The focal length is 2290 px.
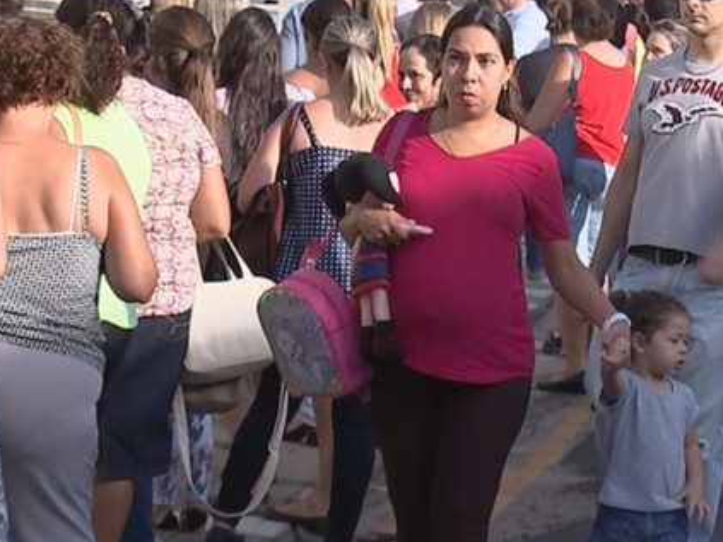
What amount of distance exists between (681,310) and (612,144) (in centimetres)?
538

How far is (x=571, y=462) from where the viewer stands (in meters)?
9.82

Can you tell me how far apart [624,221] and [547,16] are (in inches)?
269

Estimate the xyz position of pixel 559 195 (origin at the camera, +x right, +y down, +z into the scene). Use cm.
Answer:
(52, -20, 605)

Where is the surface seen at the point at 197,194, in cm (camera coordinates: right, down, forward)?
(-49, -23, 691)

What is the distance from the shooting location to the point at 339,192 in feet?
19.7

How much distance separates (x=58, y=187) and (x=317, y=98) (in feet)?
10.8

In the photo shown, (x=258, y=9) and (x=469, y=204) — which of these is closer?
(x=469, y=204)

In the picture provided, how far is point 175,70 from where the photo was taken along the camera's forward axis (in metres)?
7.64

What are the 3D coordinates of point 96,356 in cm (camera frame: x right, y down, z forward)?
(-64, 21, 552)

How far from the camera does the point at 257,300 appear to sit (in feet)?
22.5

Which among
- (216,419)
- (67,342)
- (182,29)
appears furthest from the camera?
(216,419)

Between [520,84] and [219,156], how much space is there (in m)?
4.16

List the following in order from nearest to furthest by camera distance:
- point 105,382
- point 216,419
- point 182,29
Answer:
point 105,382, point 182,29, point 216,419

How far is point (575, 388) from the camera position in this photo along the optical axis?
37.5 feet

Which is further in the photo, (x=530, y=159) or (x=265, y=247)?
(x=265, y=247)

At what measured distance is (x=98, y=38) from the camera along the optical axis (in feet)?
20.9

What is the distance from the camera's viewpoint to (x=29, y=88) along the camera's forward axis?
5551 mm

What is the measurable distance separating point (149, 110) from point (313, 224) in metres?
1.30

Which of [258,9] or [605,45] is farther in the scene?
[605,45]

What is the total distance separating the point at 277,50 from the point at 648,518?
2.88 meters

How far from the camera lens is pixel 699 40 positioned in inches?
272

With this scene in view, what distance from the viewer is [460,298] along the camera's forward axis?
589 centimetres
